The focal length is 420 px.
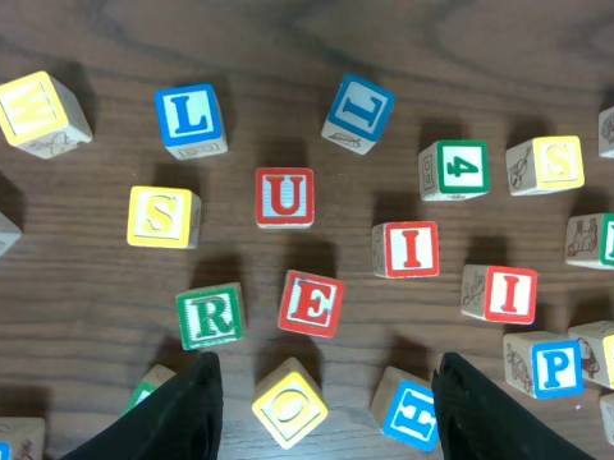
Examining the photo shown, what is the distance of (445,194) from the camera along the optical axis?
229mm

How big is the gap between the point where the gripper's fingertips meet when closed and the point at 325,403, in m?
0.137

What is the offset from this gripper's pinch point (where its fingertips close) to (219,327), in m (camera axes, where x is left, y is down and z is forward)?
(0.047, 0.015, 0.116)

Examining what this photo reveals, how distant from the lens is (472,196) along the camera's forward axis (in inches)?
9.16

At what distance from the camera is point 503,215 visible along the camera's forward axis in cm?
25.8

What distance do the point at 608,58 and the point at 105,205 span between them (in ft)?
1.102

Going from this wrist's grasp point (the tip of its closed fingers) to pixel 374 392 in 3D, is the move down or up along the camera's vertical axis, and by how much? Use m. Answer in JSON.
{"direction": "down", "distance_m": 0.063}

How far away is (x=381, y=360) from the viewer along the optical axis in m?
0.247

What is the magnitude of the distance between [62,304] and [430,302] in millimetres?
212

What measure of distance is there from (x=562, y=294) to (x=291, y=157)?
0.633 feet

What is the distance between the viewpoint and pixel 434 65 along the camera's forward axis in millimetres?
260

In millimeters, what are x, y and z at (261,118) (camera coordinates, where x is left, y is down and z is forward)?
(27, -67, 250)

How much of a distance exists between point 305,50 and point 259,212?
0.110m

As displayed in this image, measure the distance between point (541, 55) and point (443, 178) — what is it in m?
0.126

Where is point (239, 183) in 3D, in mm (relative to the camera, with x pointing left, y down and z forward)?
(39, -27, 246)

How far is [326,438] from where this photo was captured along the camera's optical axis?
0.242 metres

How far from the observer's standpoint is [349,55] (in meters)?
0.256

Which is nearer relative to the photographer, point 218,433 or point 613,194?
point 218,433

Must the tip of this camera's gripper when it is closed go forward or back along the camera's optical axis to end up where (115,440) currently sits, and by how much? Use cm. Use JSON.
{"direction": "back", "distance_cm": 3.6}

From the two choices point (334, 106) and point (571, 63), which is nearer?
point (334, 106)

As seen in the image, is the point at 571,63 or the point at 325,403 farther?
the point at 571,63

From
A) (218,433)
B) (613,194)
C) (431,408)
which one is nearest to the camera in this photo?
(218,433)

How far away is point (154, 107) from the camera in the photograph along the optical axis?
24.5 cm

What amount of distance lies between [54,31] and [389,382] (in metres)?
0.277

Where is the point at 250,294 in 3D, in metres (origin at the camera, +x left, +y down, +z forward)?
(0.033, 0.037, 0.243)

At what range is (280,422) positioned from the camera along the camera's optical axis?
211mm

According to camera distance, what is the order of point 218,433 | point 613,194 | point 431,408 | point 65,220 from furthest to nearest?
point 613,194
point 65,220
point 431,408
point 218,433
